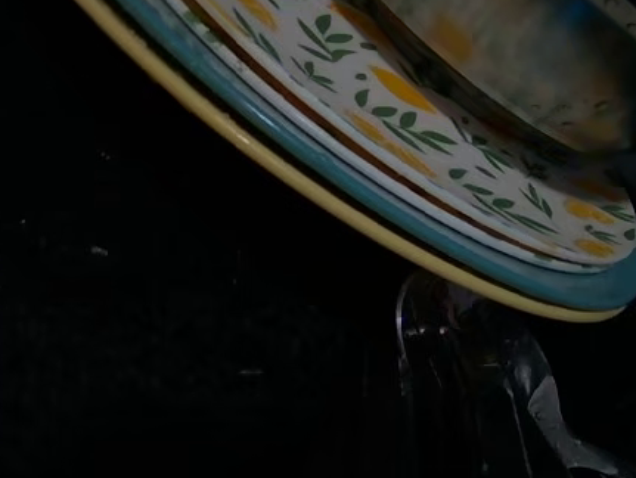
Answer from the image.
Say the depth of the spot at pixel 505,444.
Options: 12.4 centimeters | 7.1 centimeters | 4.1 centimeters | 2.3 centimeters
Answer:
7.1 centimeters
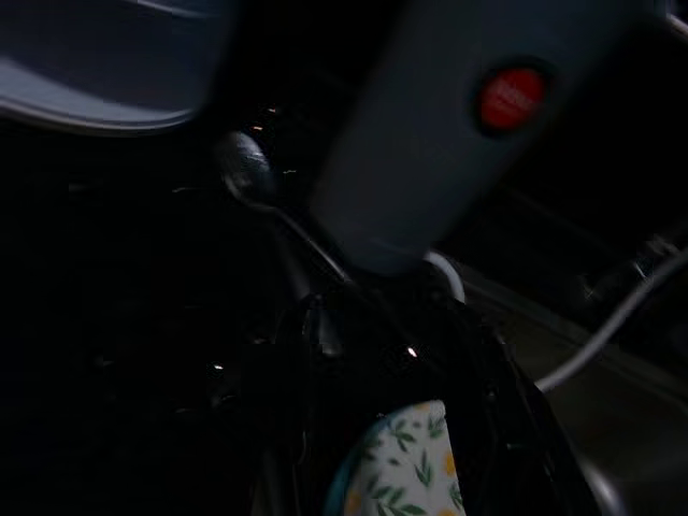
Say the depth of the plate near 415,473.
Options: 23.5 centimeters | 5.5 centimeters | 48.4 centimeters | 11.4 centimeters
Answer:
23.5 centimeters
